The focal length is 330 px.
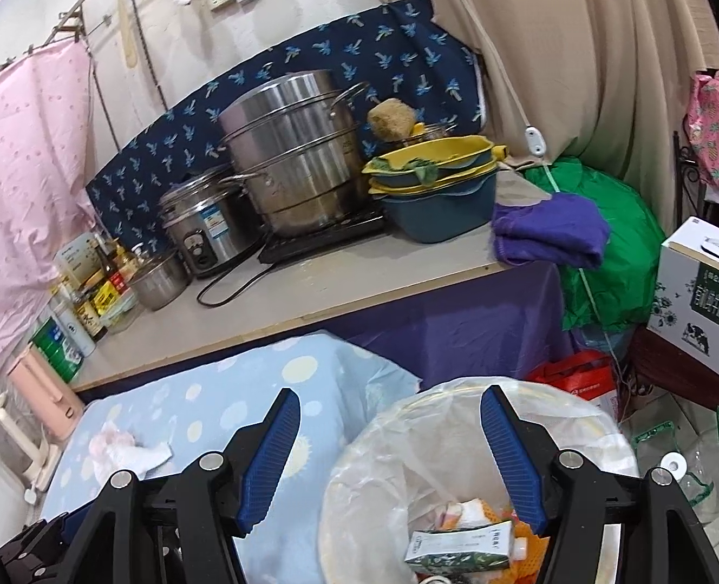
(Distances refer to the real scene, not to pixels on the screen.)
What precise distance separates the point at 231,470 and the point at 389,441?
24.3 cm

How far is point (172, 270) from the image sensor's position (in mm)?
824

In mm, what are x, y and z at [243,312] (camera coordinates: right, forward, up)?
(-215, 592, -35)

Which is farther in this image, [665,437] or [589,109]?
[589,109]

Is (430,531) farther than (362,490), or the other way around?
(430,531)

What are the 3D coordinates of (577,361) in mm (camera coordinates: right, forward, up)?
(514, 660, -161)

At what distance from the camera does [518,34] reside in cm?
56.0

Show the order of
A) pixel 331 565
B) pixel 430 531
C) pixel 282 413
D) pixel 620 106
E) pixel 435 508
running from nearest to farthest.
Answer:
pixel 282 413, pixel 331 565, pixel 430 531, pixel 435 508, pixel 620 106

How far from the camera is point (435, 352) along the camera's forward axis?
0.640m

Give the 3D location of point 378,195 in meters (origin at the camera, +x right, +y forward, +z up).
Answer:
(0.030, 0.558, 0.165)

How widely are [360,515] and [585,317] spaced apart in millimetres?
596

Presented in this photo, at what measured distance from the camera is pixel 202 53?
32.80 inches

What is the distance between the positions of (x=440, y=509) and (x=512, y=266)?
0.345 meters

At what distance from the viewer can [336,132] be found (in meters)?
0.596

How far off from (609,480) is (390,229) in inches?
25.34

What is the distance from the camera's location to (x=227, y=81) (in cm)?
79.8

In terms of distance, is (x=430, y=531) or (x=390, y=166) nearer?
(x=430, y=531)

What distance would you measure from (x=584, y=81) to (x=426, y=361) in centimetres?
80.2

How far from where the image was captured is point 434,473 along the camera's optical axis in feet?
1.057

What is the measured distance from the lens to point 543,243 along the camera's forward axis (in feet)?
1.342

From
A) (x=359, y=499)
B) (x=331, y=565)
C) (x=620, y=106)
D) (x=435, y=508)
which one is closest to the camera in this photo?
(x=331, y=565)

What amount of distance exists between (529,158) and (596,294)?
417mm

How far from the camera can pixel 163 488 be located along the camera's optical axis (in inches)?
2.70
